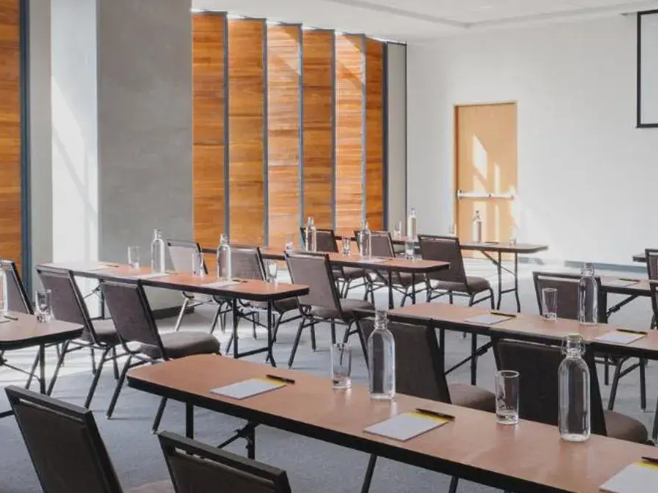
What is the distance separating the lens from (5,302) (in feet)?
14.8

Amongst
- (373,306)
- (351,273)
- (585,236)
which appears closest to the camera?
(373,306)

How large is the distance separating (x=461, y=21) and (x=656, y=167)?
10.4ft

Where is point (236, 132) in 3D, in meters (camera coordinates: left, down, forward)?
(1.09, -1.37, 11.22)

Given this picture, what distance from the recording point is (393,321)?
3670 mm

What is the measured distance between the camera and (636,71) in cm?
1131

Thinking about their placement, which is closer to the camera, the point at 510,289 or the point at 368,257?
the point at 368,257

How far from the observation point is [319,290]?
253 inches

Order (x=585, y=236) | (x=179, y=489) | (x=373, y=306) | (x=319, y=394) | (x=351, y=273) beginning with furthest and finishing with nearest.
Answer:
(x=585, y=236)
(x=351, y=273)
(x=373, y=306)
(x=319, y=394)
(x=179, y=489)

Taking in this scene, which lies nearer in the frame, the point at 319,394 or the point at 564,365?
the point at 564,365

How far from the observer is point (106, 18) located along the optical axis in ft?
27.2

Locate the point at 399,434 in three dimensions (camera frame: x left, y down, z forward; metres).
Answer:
(-0.18, 0.49, 2.38)

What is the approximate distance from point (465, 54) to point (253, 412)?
37.0 feet

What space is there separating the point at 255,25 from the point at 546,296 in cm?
786

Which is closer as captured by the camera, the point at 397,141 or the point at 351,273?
the point at 351,273

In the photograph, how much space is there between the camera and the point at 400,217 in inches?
542

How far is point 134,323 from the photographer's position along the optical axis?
5020 millimetres

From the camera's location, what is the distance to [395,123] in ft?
45.4

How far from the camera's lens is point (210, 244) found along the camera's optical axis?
10.8 m

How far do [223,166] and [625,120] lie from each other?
5.08m

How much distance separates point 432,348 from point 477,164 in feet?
33.6

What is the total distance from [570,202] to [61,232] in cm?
659

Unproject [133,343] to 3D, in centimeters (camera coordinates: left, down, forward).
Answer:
(108, 54, 520)
